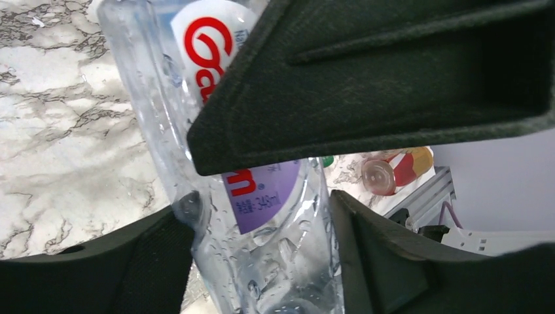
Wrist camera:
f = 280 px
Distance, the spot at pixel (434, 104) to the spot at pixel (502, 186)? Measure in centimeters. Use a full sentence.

The vector from the spot at pixel (434, 104) to the spot at pixel (502, 186) has a length of 73.8 centimetres.

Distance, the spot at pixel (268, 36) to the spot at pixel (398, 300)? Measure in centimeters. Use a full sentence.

The vector from the spot at pixel (268, 36) to the spot at pixel (398, 300) has a length of 7.1 centimetres.

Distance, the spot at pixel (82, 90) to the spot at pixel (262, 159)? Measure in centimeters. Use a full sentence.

The vector from the spot at pixel (82, 90) to the spot at pixel (262, 159) has a length of 29.3 centimetres.

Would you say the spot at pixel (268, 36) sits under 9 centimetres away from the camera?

yes

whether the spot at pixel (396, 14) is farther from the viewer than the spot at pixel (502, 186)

no

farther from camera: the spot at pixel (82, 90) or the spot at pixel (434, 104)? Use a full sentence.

Of the spot at pixel (82, 90) and the spot at pixel (434, 104), the camera is farther from the spot at pixel (82, 90).

